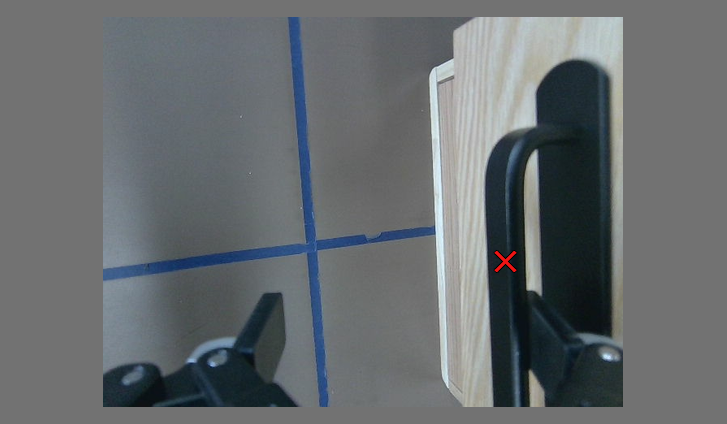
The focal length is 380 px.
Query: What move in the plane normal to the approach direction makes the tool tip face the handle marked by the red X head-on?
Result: The move is 3.6 cm right and 2.6 cm up.
